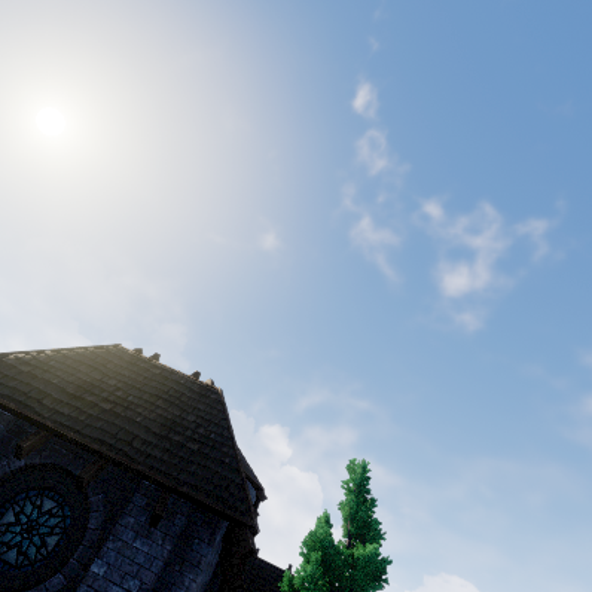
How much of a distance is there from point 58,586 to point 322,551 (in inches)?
223

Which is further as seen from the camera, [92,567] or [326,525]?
[326,525]

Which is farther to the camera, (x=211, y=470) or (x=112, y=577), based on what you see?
(x=211, y=470)

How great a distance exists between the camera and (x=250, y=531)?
773 cm

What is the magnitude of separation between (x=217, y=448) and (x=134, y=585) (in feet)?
9.24

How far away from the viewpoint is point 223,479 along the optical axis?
862 centimetres

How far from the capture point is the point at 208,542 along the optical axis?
7.98m

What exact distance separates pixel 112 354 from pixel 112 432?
3.18 meters

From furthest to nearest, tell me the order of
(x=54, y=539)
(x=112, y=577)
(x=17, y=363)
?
(x=17, y=363) → (x=54, y=539) → (x=112, y=577)

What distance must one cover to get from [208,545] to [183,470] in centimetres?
129

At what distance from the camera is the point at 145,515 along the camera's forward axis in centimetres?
785

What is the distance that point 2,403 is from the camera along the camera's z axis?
8305 mm

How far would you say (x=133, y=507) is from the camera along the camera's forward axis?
25.9 ft

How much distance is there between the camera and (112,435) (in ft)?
28.4

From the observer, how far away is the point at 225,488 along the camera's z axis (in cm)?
844

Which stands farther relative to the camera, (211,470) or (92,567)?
(211,470)

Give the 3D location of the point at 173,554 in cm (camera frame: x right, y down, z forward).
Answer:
(-206, 426, 774)

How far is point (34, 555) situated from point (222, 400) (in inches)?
187

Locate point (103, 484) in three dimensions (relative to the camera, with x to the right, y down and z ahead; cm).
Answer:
(-350, 339, 834)

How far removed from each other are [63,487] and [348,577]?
6.41 metres

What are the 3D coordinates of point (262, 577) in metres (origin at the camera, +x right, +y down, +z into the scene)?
(-1.47, 11.43, 19.32)

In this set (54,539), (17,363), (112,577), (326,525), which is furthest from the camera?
(326,525)

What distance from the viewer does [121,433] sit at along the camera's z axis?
8.76 meters
